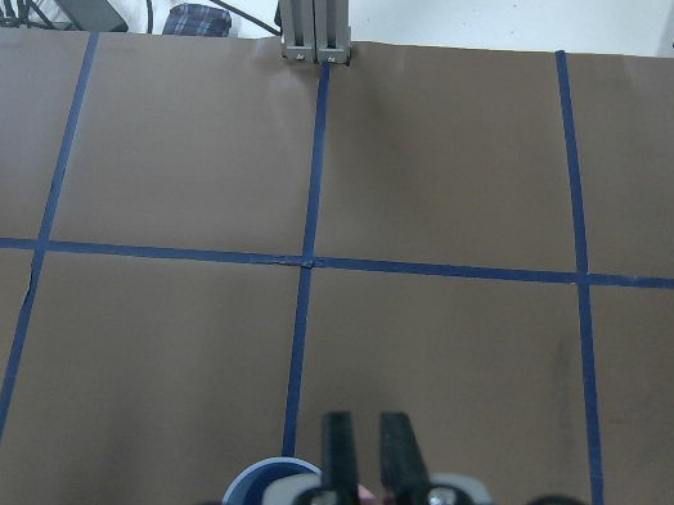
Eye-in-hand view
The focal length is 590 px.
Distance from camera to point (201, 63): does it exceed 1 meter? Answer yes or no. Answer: no
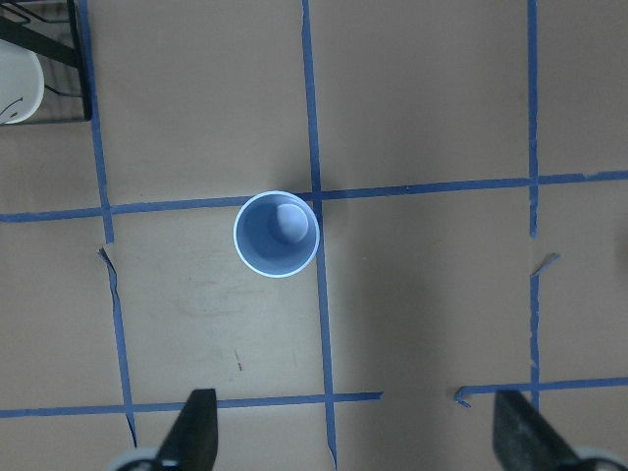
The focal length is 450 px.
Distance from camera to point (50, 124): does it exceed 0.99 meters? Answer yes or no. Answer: no
